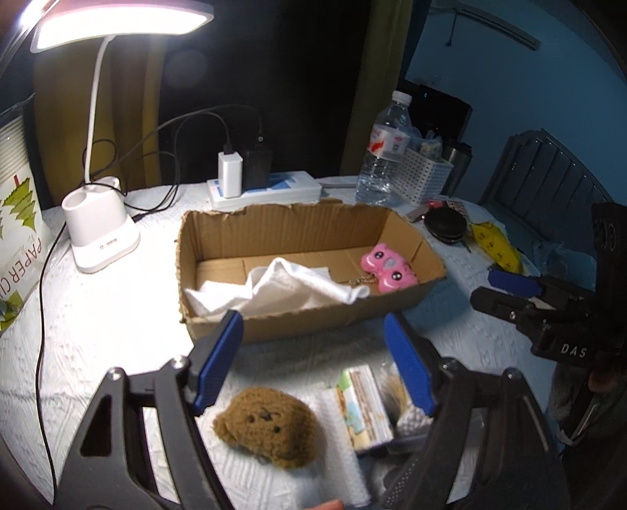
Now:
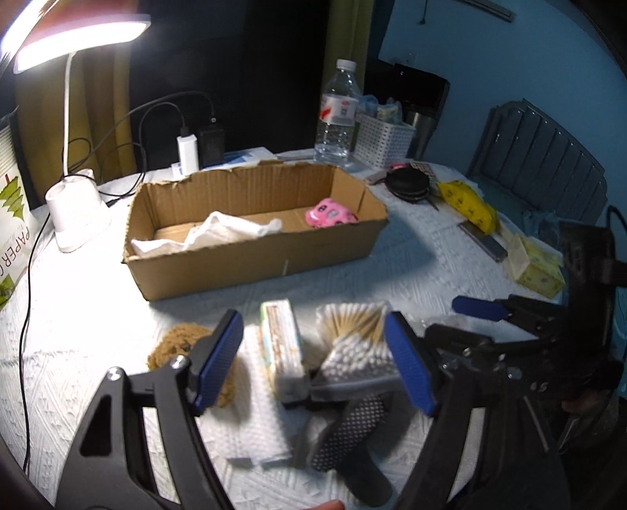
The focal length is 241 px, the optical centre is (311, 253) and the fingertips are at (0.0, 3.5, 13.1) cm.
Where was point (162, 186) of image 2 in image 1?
[211, 216]
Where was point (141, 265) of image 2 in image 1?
[206, 327]
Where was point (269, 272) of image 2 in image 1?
[332, 325]
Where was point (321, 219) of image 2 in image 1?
[378, 266]
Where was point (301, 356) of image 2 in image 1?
[388, 421]
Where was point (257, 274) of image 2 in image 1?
[320, 326]
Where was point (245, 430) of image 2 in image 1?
[321, 484]
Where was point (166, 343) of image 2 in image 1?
[240, 410]
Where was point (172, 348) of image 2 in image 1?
[248, 417]
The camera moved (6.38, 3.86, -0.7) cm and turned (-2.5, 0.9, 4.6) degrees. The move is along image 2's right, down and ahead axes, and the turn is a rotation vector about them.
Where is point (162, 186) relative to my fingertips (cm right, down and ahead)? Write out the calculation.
Match in image 1: (211, 216)
Lens distortion: too large to triangulate
Estimated depth ≈ 23.3 cm
Right of the camera ≈ -17.2 cm
Down from the camera ≈ -7.8 cm
From the fingertips = (right, down, depth) − fingertips = (-17.2, -7.8, 23.3) − (0.0, 3.5, 13.1) = (-17.2, -11.3, 10.2) cm
If I closed now, would that point be between the fingertips? no
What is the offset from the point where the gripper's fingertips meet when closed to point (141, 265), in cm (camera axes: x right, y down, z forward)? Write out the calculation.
Match in image 1: (206, 327)
Lens distortion: too large to triangulate
Estimated depth ≈ 15.3 cm
Right of the camera ≈ -13.2 cm
Down from the camera ≈ 0.9 cm
From the fingertips = (right, down, depth) − fingertips = (-13.2, 0.9, 15.3) − (0.0, 3.5, 13.1) = (-13.2, -2.6, 2.2) cm
If I closed now, would that point be between the fingertips? no
